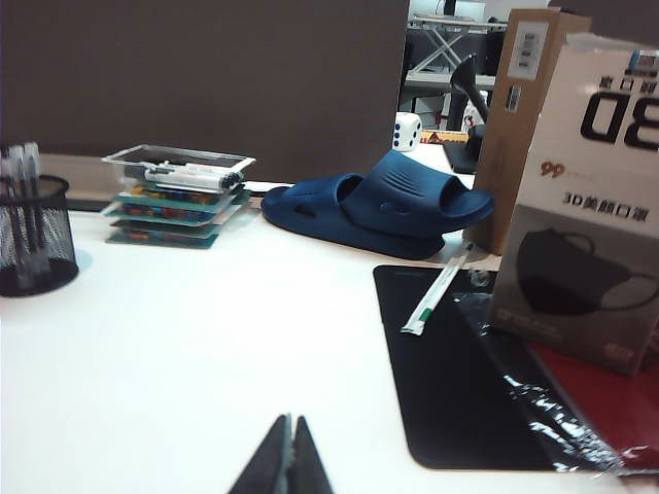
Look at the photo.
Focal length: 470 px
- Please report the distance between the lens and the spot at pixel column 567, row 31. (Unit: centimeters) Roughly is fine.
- 51 cm.
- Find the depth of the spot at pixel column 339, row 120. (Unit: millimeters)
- 744 mm.
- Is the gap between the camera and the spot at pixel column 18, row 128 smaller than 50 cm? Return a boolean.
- False
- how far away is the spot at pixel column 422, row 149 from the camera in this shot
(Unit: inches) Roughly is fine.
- 48 in.
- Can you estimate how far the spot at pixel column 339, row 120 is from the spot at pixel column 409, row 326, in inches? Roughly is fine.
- 16 in.
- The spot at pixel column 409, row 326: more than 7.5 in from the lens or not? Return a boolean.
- True
